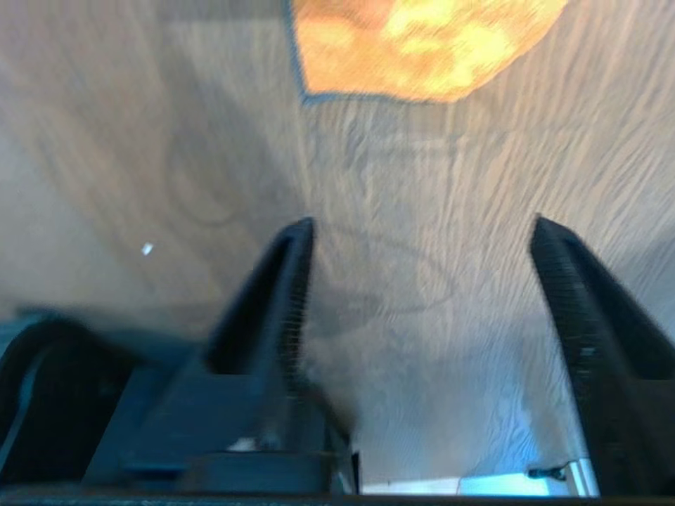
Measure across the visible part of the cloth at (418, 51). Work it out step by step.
Physical size ~ 13.2 cm
Edges: (297, 51), (528, 51)
Apparent size = 528 - 297 = 231 px
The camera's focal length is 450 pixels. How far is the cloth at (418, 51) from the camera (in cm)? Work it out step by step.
Depth = focal length * physical size / apparent size = 450 * 13.2 / 231 = 25.7 cm
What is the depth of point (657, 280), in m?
0.470
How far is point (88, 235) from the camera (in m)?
0.351
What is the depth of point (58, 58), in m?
0.242
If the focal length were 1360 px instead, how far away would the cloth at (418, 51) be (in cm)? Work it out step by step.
Depth = focal length * physical size / apparent size = 1360 * 13.2 / 231 = 77.7 cm
